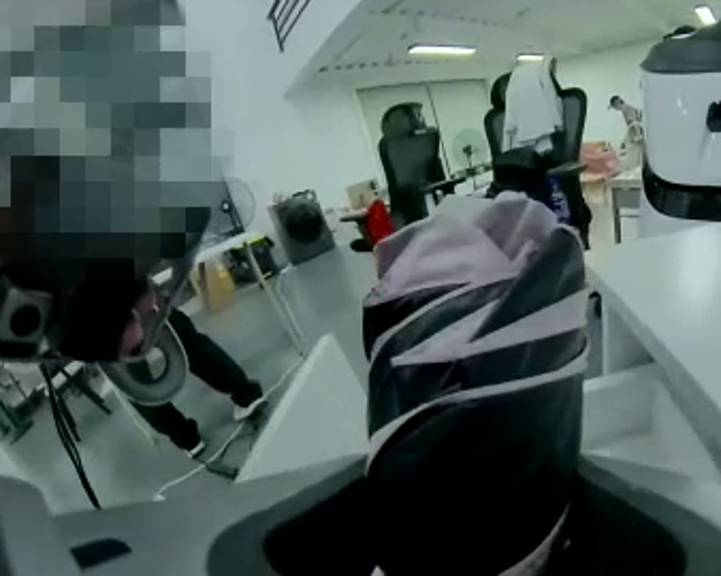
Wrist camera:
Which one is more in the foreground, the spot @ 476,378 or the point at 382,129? the spot @ 476,378
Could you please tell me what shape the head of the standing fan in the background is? The head of the fan is round.
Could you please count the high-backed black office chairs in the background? Two chairs.
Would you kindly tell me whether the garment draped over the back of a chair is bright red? No, it is white.
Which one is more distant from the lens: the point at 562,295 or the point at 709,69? the point at 709,69
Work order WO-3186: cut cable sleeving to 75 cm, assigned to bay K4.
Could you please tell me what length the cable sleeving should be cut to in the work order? 75 cm
